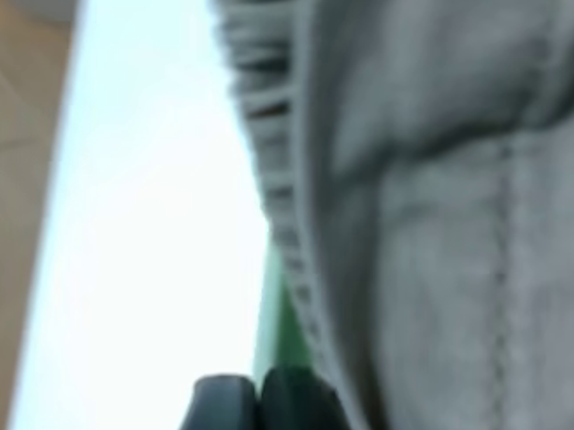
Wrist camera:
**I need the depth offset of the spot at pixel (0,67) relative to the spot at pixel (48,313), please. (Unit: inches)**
Depth difference is 24.5 inches.

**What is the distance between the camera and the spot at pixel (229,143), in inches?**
It's about 6.3 inches away.

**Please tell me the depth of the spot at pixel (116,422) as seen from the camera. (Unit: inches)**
It's roughly 6.2 inches from the lens.

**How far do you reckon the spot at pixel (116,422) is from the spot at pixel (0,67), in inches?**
roughly 26.4 inches

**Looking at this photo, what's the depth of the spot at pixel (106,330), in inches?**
6.3 inches, roughly.

